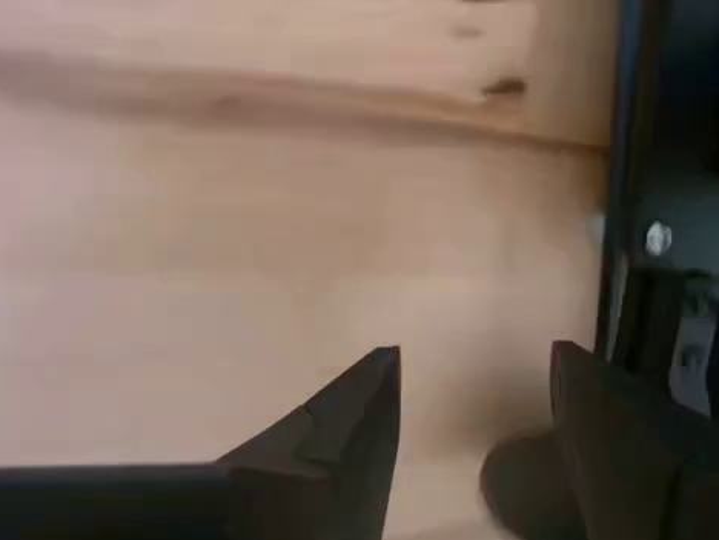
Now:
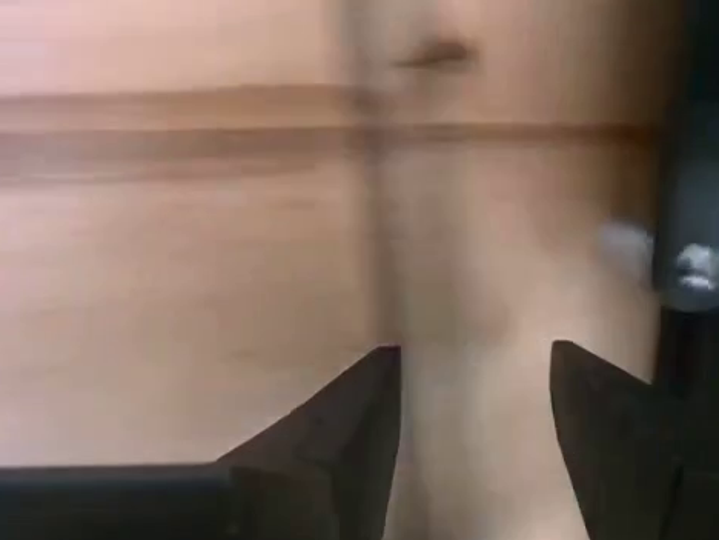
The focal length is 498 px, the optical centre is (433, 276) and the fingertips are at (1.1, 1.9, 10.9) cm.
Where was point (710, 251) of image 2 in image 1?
[665, 230]
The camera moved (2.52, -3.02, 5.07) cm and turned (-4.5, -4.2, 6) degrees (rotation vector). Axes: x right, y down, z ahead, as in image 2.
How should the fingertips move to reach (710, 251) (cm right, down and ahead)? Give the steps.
Same point in image 1: (665, 230)
Lens distortion: small
Corrected for the turn = (665, 230) rotated by (4.5, 4.2, -6) degrees = (706, 160)
Shift in y = 160 − 251 = -91 px
Pixels from centre = 160 − 276 = -116 px
Depth = (focal length × move down − pixels from centre × move ahead) ÷ shift = (498 × (-3.02) − (-116) × 5.07) ÷ (-91) = (-1503.96 − (-588.12)) ÷ (-91) = -915.84 ÷ (-91) = 10.1 cm
Right of the camera = (x − centre x) × depth ÷ focal length = (710 − 433) × 10.1 ÷ 498 = 5.6 cm
Down from the camera = (y − centre y) × depth ÷ focal length = (251 − 276) × 10.1 ÷ 498 = -0.5 cm
Offset = (right, down, depth) − fingertips = (5.6, -0.5, 10.1) − (1.1, 1.9, 10.9) = (4.5, -2.4, -0.8) cm
Between the fingers? no
